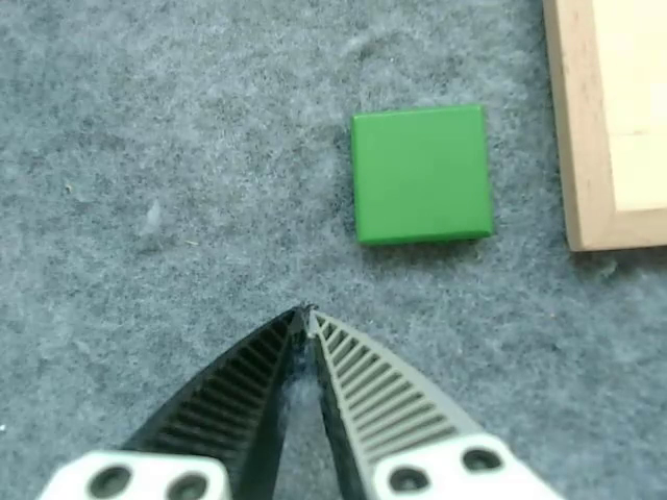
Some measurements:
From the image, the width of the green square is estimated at three centimetres.
